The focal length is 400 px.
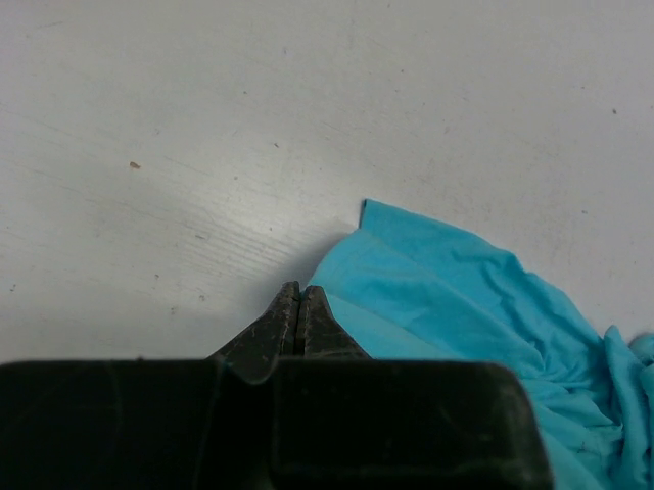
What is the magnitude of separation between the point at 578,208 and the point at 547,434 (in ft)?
0.770

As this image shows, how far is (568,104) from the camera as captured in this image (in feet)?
1.430

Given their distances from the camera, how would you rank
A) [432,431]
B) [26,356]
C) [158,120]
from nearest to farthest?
[432,431] < [26,356] < [158,120]

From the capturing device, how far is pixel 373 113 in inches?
13.65

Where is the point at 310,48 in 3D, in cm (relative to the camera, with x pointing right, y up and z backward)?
(-0.8, 16.6, -33.1)

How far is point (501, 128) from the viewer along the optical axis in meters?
0.398

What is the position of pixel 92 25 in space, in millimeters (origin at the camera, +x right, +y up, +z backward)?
(-156, 155, -274)

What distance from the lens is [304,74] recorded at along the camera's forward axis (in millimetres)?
327

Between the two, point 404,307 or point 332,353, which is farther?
point 404,307

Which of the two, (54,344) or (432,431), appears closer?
(432,431)

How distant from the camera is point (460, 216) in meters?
0.371

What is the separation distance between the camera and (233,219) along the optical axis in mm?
297

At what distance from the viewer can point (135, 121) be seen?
27.8 centimetres

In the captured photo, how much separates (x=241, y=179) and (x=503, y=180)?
0.257 metres

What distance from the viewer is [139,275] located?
27.2cm

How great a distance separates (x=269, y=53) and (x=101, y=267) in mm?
205

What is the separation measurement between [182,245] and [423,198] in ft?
0.683
